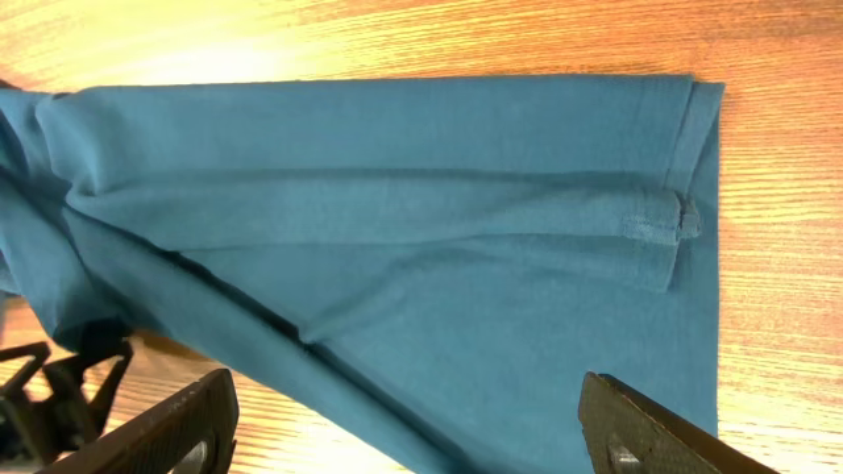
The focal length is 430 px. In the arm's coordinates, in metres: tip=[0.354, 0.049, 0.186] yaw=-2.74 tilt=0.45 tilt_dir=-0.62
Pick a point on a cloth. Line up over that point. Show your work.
Cloth: at (435, 224)
Going straight down, the gripper lands at: (491, 273)
Offset right in the picture: about -0.038 m
Offset up in the picture: about 0.033 m
Picture right, in the arm's axes = (cos(yaw), sin(yaw)) = (cos(-2.74), sin(-2.74)) = (-0.920, -0.391)
Picture up, in the arm's axes = (-sin(yaw), cos(yaw)) = (0.391, -0.920)
Move = offset right * picture right + offset up * picture up = -0.038 * (-0.920, -0.391) + 0.033 * (0.391, -0.920) = (0.048, -0.016) m
Goal = tip + move = (0.354, 0.049) + (0.048, -0.016) = (0.402, 0.033) m
Distance to move = sqrt(0.048^2 + (-0.016)^2) = 0.051 m
Lined up before moving (within 0.02 m)? 0.051 >= 0.02, so no
